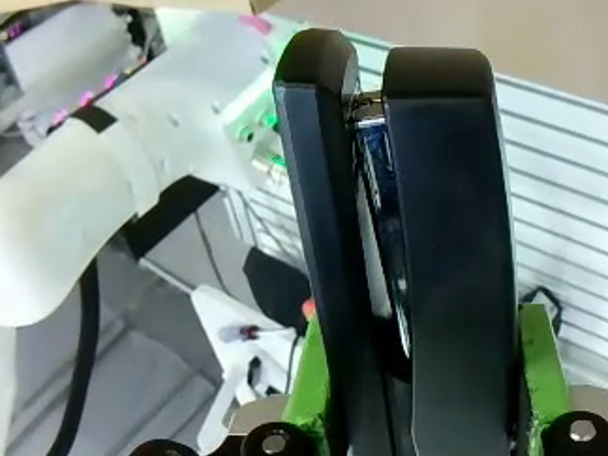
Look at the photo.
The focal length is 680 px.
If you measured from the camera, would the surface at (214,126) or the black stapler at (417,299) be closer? The black stapler at (417,299)
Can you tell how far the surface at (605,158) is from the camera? 50.9 centimetres
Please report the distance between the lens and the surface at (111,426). 333.3 centimetres
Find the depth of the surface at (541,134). 53.6 centimetres
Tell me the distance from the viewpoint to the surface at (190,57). 66.7 centimetres
